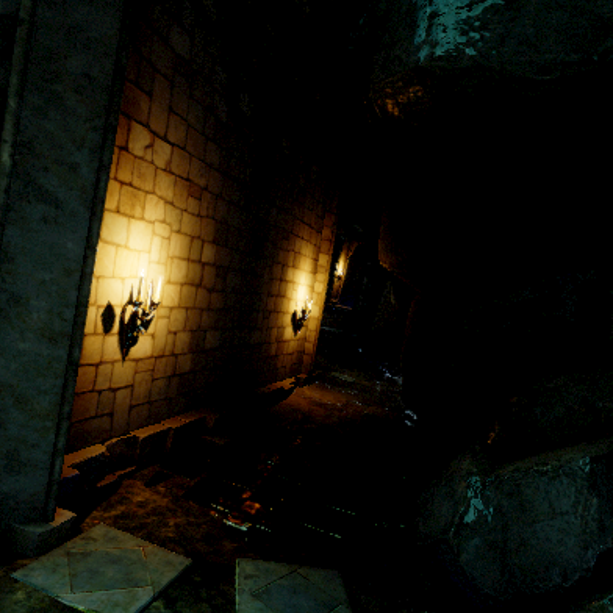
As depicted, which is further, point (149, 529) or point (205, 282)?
point (205, 282)

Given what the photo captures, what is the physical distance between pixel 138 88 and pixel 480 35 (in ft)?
11.6

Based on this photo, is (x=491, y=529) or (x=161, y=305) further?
(x=161, y=305)

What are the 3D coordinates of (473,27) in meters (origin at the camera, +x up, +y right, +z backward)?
(2.58, 1.58, -5.00)

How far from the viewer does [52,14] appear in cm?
438

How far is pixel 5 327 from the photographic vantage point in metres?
4.31

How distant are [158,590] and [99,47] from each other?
4661 millimetres

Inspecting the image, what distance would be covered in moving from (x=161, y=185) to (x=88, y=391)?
2.62m

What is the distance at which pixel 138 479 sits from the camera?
249 inches

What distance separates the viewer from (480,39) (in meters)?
4.95

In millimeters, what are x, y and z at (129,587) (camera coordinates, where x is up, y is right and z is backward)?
(-2447, -1537, -4127)

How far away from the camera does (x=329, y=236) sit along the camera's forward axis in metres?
13.1

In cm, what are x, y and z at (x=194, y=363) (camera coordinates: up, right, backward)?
(-94, -173, -779)

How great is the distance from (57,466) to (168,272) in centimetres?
297

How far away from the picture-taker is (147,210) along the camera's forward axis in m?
6.18

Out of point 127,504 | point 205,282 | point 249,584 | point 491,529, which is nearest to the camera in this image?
point 249,584

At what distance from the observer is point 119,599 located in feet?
13.0

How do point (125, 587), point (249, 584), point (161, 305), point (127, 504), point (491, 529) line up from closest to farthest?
point (125, 587) → point (249, 584) → point (491, 529) → point (127, 504) → point (161, 305)

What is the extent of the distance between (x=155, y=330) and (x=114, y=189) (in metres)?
1.89

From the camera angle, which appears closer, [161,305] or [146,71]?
[146,71]

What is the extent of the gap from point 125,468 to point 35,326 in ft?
8.86

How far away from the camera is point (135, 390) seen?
21.2 ft

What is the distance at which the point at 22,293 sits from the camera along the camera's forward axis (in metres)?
4.36
